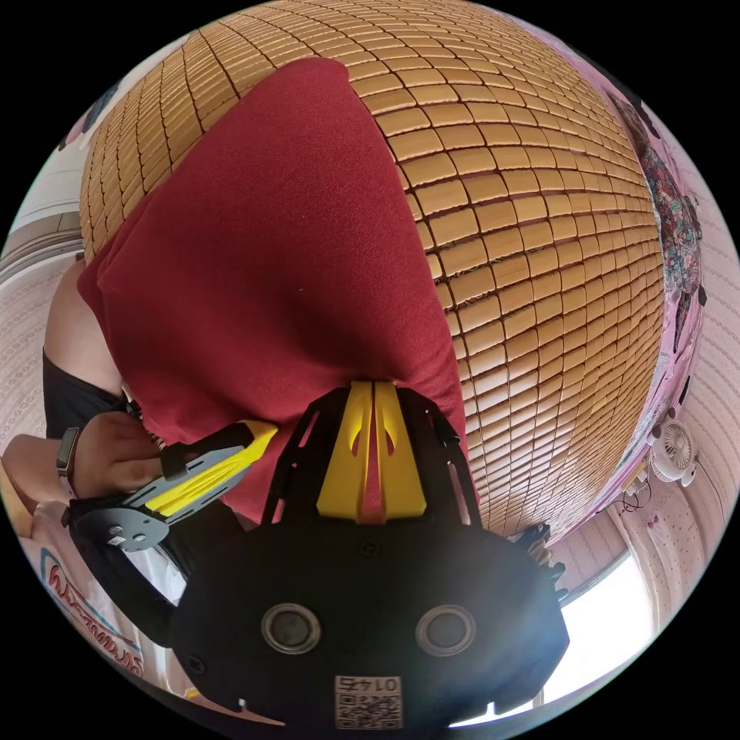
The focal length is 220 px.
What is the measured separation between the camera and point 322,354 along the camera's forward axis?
117mm
